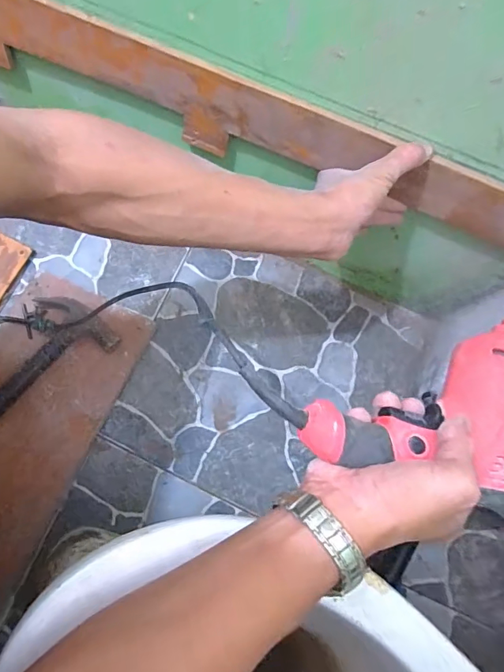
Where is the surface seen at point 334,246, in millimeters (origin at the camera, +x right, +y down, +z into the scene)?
(66, -87, 427)

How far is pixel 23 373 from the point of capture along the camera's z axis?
530 mm

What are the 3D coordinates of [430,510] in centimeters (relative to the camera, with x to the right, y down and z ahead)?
(10.2, 10.8, 31.2)

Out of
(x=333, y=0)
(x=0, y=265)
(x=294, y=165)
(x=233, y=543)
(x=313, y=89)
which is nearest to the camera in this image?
(x=233, y=543)

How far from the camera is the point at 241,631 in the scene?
0.261 metres

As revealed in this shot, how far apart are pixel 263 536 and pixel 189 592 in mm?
60

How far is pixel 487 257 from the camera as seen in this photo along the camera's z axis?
56.6 cm

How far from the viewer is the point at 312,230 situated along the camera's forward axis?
402 millimetres

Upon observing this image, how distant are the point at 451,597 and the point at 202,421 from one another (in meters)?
0.364

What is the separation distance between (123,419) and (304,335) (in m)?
0.288

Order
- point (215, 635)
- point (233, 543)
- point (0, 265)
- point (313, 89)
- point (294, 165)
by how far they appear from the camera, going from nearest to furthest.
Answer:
point (215, 635) → point (233, 543) → point (313, 89) → point (294, 165) → point (0, 265)

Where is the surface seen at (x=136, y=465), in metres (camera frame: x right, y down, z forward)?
(-0.169, 0.174, 0.572)

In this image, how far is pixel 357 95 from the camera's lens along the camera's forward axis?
1.395 ft

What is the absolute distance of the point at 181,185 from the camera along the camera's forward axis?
0.332 m

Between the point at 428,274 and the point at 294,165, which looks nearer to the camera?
the point at 294,165

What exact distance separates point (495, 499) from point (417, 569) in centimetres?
30.3

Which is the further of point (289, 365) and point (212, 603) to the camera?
point (289, 365)

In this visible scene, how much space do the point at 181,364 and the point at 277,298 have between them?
176 mm

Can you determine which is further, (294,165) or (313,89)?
(294,165)

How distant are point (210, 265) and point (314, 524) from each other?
440mm

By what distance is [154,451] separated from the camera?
0.582 m

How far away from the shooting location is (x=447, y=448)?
1.118 feet

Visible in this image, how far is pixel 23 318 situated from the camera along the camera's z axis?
1.846 ft
